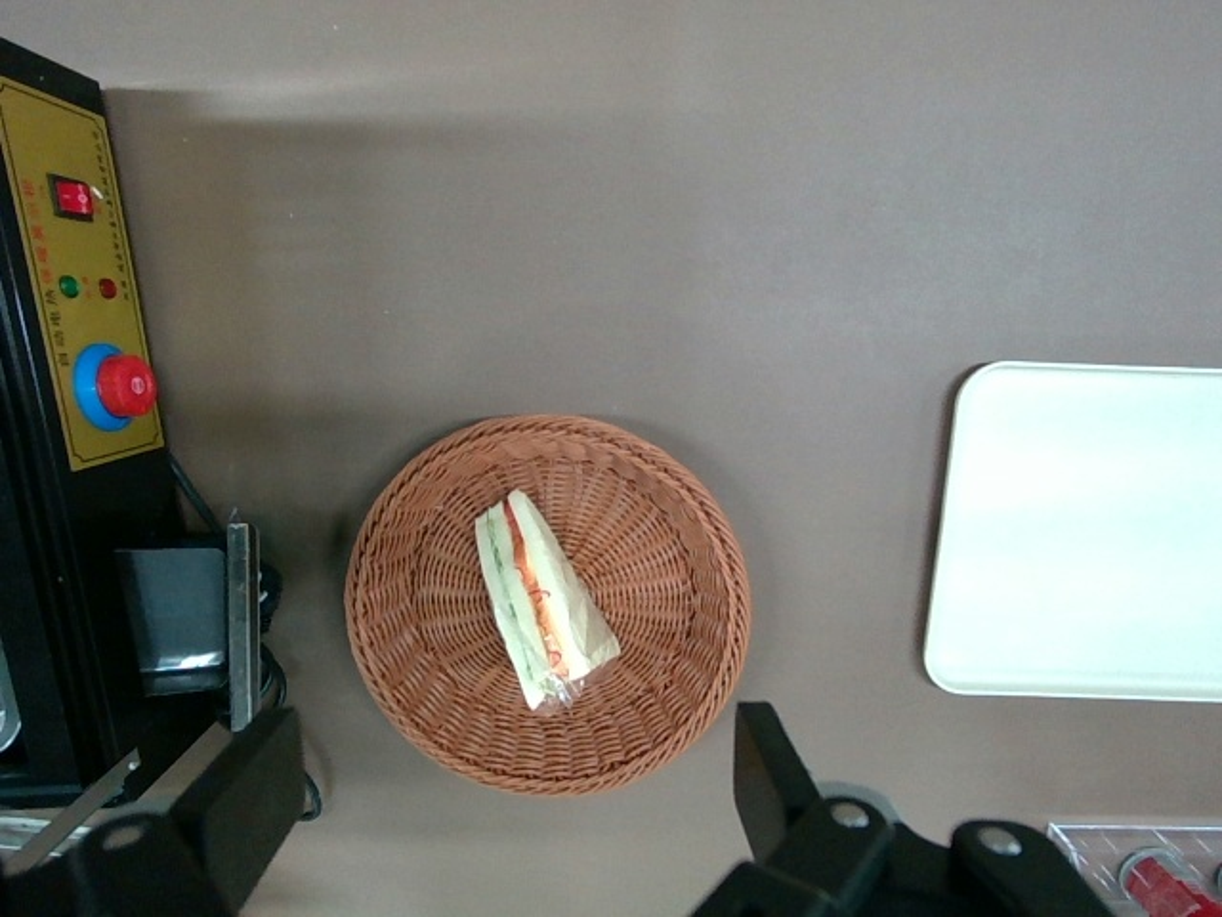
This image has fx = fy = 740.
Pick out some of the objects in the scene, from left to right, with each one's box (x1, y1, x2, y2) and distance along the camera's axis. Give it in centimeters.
1. black yellow control box: [0, 40, 214, 806], 47.6 cm
2. brown wicker basket: [346, 416, 750, 795], 56.5 cm
3. wrapped sandwich: [475, 491, 621, 711], 48.0 cm
4. white rectangular tray: [924, 363, 1222, 701], 57.5 cm

